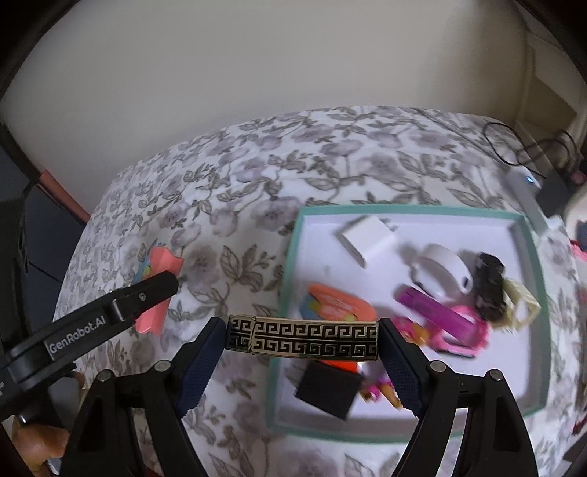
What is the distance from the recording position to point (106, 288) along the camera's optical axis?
13.56 inches

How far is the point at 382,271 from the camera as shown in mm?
224

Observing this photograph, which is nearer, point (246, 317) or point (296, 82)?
point (246, 317)

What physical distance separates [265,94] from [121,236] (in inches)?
18.43

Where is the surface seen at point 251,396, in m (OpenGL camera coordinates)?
(-0.048, -0.143, -0.199)

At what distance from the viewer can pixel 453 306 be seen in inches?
7.26

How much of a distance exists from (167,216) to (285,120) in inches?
12.15

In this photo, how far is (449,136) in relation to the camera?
290 mm

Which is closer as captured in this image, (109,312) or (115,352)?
(109,312)

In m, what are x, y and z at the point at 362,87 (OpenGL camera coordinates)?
(0.137, 0.361, -0.361)

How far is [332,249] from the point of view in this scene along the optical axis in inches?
9.86

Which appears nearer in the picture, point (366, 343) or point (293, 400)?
point (366, 343)

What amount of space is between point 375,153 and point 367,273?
0.197m

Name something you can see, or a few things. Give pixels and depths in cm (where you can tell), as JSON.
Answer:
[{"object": "power bank", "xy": [528, 198]}, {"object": "black cable", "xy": [514, 143]}, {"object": "black cube", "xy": [328, 385], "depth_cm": 16.3}, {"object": "teal-rimmed white tray", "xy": [289, 257], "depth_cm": 23.1}, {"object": "white case", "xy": [440, 267], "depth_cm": 17.1}, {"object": "white charger", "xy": [367, 235], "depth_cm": 21.8}]

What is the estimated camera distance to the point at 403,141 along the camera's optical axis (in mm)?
306

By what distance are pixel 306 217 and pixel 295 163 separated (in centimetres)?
12.2

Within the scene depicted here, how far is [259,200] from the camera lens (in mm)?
319

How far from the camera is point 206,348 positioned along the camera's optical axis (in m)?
0.081
